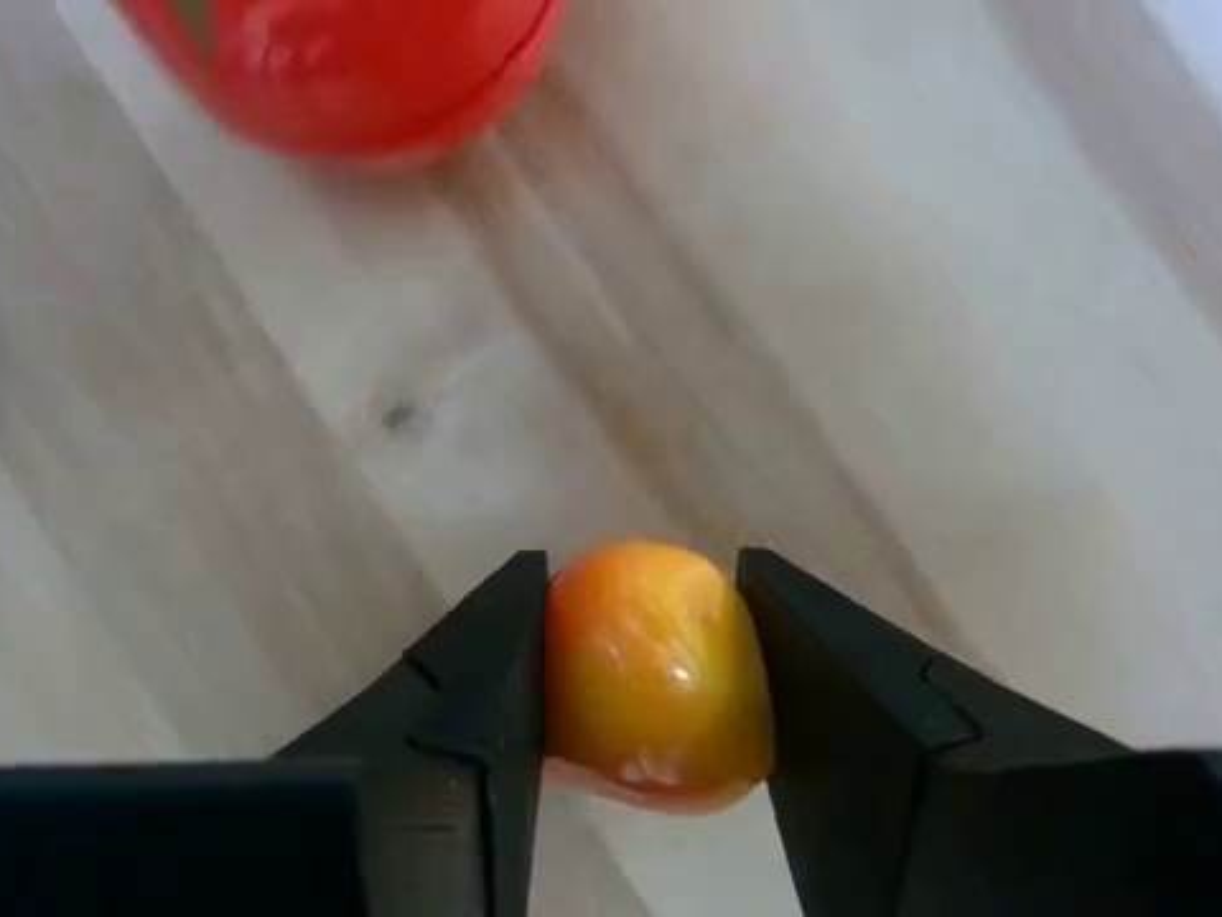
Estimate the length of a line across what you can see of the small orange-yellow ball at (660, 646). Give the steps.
Real span: about 2.9 cm
Endpoints: (660, 541), (660, 811)
Span in pixels = 811 - 541 = 270 px
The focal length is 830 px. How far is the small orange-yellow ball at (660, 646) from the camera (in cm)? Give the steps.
Distance = focal length * real span / span in pixels = 830 * 2.9 / 270 = 8.9 cm
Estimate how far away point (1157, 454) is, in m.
0.12
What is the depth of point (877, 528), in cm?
11.7
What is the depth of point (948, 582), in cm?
11.7
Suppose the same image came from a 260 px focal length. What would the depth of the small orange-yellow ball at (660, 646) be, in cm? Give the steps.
Distance = focal length * real span / span in pixels = 260 * 2.9 / 270 = 2.8 cm
